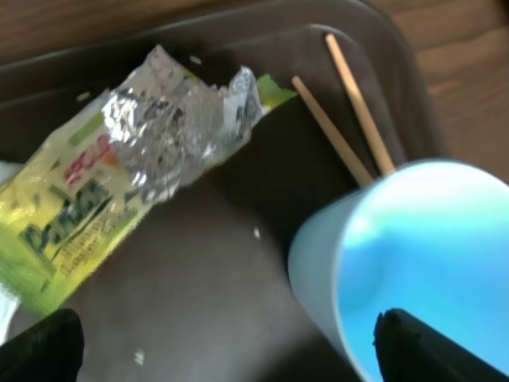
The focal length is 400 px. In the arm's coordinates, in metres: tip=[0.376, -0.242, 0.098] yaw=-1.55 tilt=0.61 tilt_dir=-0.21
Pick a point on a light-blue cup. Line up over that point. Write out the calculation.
Light-blue cup: at (440, 276)
Spot straight below the gripper: (197, 285)
Offset right in the image ≈ 0.094 m
Offset up in the image ≈ 0.008 m
Image right, in the arm's axes = (cos(yaw), sin(yaw)) = (cos(-1.55), sin(-1.55)) = (0.021, -1.000)
Image up, in the arm's axes = (-sin(yaw), cos(yaw)) = (1.000, 0.021)
Move = offset right × image right + offset up × image up = 0.094 × (0.021, -1.000) + 0.008 × (1.000, 0.021) = (0.010, -0.094) m
Target = tip + move = (0.376, -0.242) + (0.010, -0.094) = (0.386, -0.336) m
Distance to move = √(0.010² + (-0.094)²) = 0.095 m
Lined up already (within 0.02 m)? 0.095 ≥ 0.02, so no
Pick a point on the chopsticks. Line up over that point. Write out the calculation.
Chopsticks: at (362, 108)
Spot straight below the gripper: (197, 285)
Offset right in the image ≈ 0.083 m
Offset up in the image ≈ 0.091 m
Image right, in the arm's axes = (cos(yaw), sin(yaw)) = (cos(-1.55), sin(-1.55)) = (0.021, -1.000)
Image up, in the arm's axes = (-sin(yaw), cos(yaw)) = (1.000, 0.021)
Move = offset right × image right + offset up × image up = 0.083 × (0.021, -1.000) + 0.091 × (1.000, 0.021) = (0.093, -0.081) m
Target = tip + move = (0.376, -0.242) + (0.093, -0.081) = (0.469, -0.323) m
Distance to move = √(0.093² + (-0.081)²) = 0.123 m
Lined up already (within 0.02 m)? 0.123 ≥ 0.02, so no
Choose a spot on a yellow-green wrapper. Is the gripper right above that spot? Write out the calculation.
Yellow-green wrapper: at (120, 169)
Spot straight below the gripper: (197, 285)
Offset right in the image ≈ -0.037 m
Offset up in the image ≈ 0.053 m
Image right, in the arm's axes = (cos(yaw), sin(yaw)) = (cos(-1.55), sin(-1.55)) = (0.021, -1.000)
Image up, in the arm's axes = (-sin(yaw), cos(yaw)) = (1.000, 0.021)
Move = offset right × image right + offset up × image up = -0.037 × (0.021, -1.000) + 0.053 × (1.000, 0.021) = (0.052, 0.038) m
Target = tip + move = (0.376, -0.242) + (0.052, 0.038) = (0.428, -0.204) m
Distance to move = √(0.052² + 0.038²) = 0.064 m
Lined up (within 0.02 m)? 0.064 ≥ 0.02, so no
